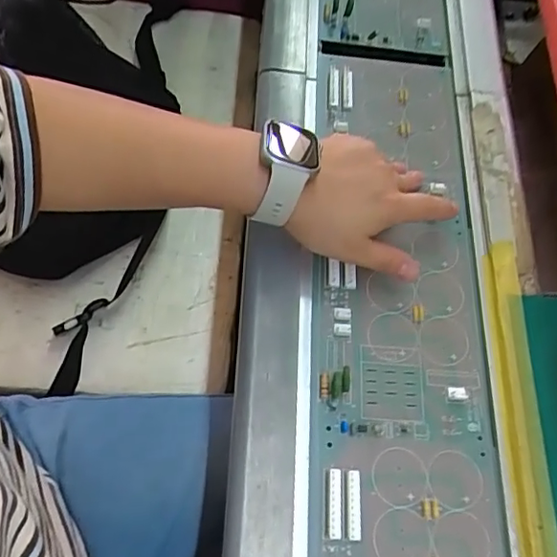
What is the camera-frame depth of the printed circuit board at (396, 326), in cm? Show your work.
Opposite edges: (405, 61), (405, 444)
Actual size across the view ~ 29.7 cm
Size in pixels = 444 - 61 = 383 px
Focal length ~ 550 px
Distance from the camera = focal length * actual size / size in pixels = 550 * 29.7 / 383 = 42.7 cm
